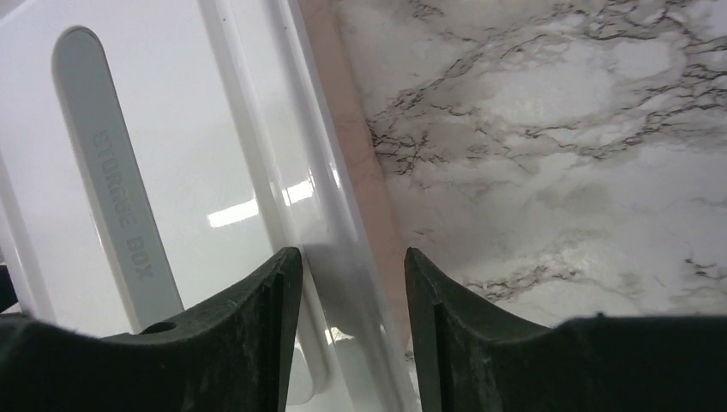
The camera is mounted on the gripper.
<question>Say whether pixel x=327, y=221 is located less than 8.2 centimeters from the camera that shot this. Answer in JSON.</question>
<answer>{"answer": false}</answer>
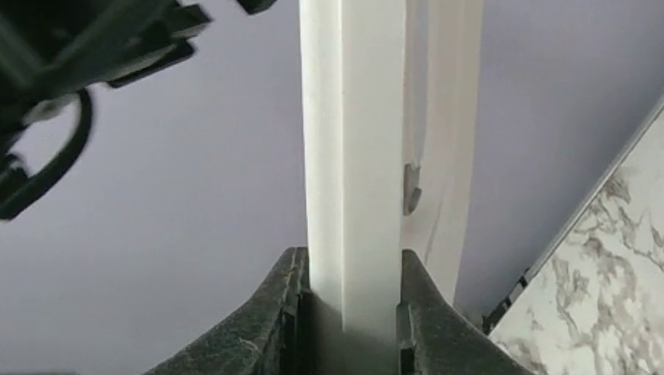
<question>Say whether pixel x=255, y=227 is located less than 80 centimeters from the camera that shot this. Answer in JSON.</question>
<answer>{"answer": true}</answer>
